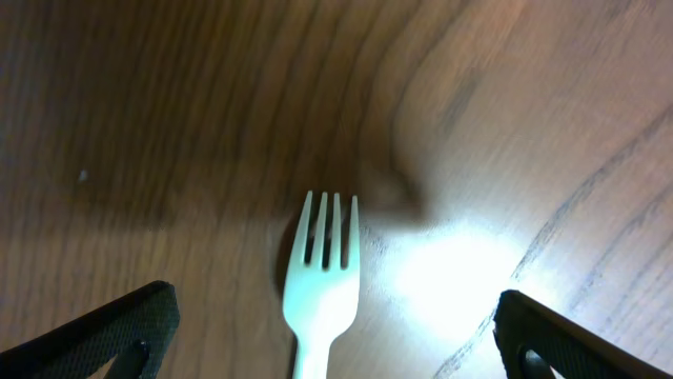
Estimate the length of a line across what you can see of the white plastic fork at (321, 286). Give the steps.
Actual size ~ 2.5 cm
Endpoints: (285, 283), (357, 290)
Apparent size = sqrt((357 - 285)**2 + (290 - 283)**2) = 72 px
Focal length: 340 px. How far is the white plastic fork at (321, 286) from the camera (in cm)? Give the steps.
Distance from the camera = focal length * actual size / apparent size = 340 * 2.5 / 72 = 11.8 cm
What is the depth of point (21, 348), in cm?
6.2
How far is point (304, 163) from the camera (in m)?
0.115
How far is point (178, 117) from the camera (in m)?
0.111
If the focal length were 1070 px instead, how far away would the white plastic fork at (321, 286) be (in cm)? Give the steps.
Distance from the camera = focal length * actual size / apparent size = 1070 * 2.5 / 72 = 37.2 cm
